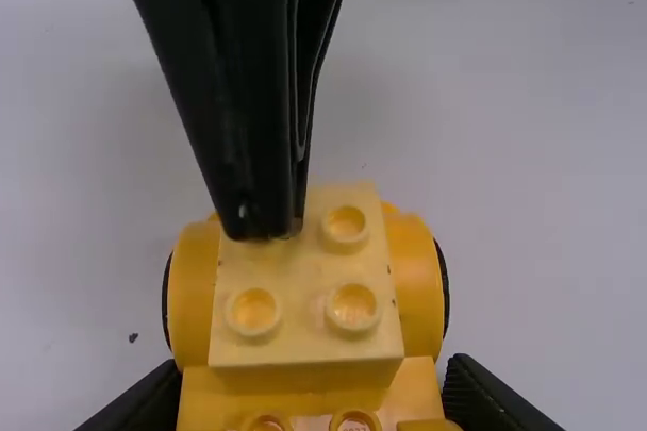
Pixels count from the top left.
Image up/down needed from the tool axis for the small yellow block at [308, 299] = up
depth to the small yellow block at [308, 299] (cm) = 7.0
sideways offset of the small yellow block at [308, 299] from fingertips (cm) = left 0.2
